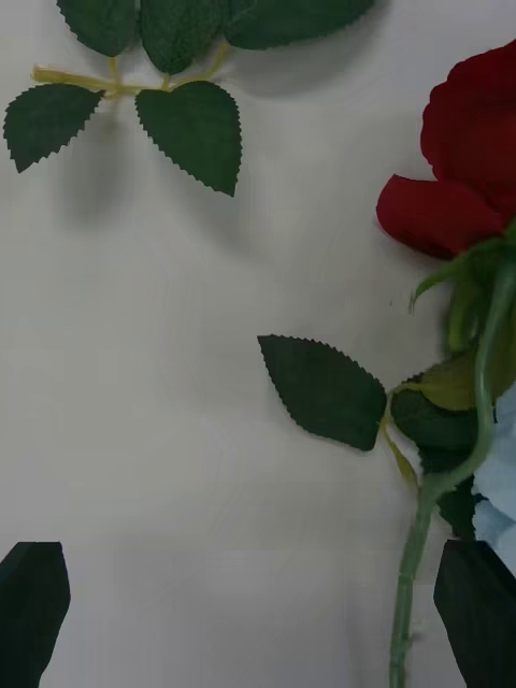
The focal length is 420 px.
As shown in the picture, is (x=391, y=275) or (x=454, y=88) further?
(x=391, y=275)

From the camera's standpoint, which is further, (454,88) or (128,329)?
(128,329)

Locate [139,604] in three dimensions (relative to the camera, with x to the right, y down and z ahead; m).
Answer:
(-0.047, 0.106, 0.170)

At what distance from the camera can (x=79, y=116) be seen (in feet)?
0.440

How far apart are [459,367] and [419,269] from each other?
0.041 meters

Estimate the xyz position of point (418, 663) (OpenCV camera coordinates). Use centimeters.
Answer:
(6.8, 13.3, 17.3)

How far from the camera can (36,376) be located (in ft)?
0.541

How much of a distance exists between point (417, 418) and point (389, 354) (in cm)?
2.7

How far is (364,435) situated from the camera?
0.165 metres

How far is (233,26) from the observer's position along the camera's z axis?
15.2 cm

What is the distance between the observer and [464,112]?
0.396ft

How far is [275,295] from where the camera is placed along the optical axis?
0.165 metres

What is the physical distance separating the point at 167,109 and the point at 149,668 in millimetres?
214

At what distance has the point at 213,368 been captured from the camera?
0.545ft

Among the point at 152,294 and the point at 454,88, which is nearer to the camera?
the point at 454,88

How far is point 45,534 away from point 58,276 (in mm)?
104

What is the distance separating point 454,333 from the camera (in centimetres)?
15.9

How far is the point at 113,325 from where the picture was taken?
165 millimetres

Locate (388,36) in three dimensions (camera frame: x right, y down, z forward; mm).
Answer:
(51, -119, 161)

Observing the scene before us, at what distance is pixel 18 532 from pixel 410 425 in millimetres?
161

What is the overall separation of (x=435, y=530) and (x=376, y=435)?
0.155ft
